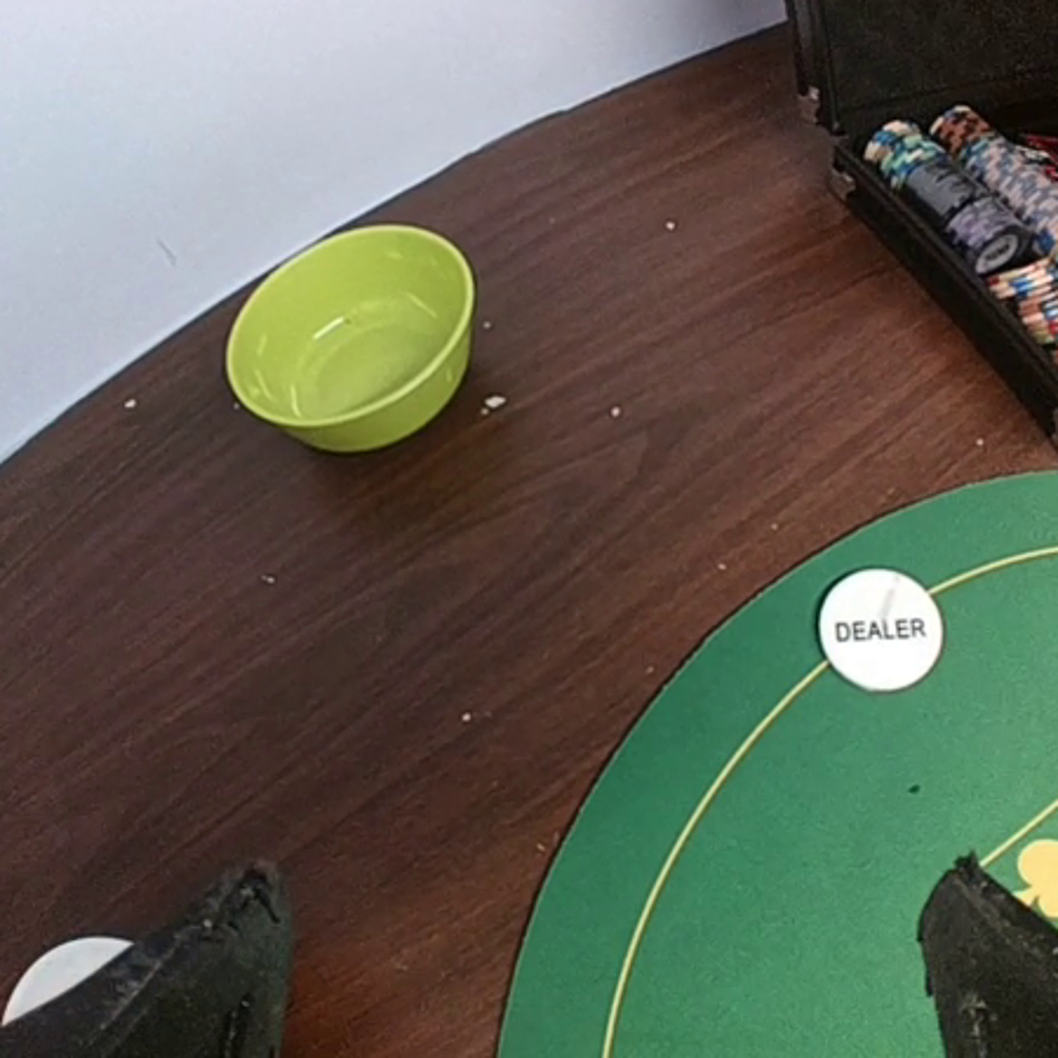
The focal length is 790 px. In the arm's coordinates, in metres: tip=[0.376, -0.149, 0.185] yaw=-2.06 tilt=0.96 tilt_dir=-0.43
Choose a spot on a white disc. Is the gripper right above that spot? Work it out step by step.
White disc: pixel (882, 621)
Going straight down, the gripper lands at: (661, 927)
Offset right in the image ≈ 0.086 m
Offset up in the image ≈ 0.105 m
Image right, in the arm's axes = (cos(yaw), sin(yaw)) = (cos(-2.06), sin(-2.06)) = (-0.470, -0.883)
Image up, in the arm's axes = (-sin(yaw), cos(yaw)) = (0.883, -0.470)
Move = offset right × image right + offset up × image up = 0.086 × (-0.470, -0.883) + 0.105 × (0.883, -0.470) = (0.052, -0.125) m
New position = tip + move = (0.376, -0.149) + (0.052, -0.125) = (0.428, -0.274) m
Length of the move = √(0.052² + (-0.125)²) = 0.135 m
Lined up (within 0.02 m)? 0.135 ≥ 0.02, so no
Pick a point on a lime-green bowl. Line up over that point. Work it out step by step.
Lime-green bowl: pixel (349, 351)
Going straight down, the gripper lands at: (661, 927)
Offset right in the image ≈ -0.137 m
Offset up in the image ≈ 0.245 m
Image right, in the arm's axes = (cos(yaw), sin(yaw)) = (cos(-2.06), sin(-2.06)) = (-0.470, -0.883)
Image up, in the arm's axes = (-sin(yaw), cos(yaw)) = (0.883, -0.470)
Move = offset right × image right + offset up × image up = -0.137 × (-0.470, -0.883) + 0.245 × (0.883, -0.470) = (0.281, 0.006) m
New position = tip + move = (0.376, -0.149) + (0.281, 0.006) = (0.657, -0.143) m
Length of the move = √(0.281² + 0.006²) = 0.281 m
Lined up to begin with (within 0.02 m)? 0.281 ≥ 0.02, so no
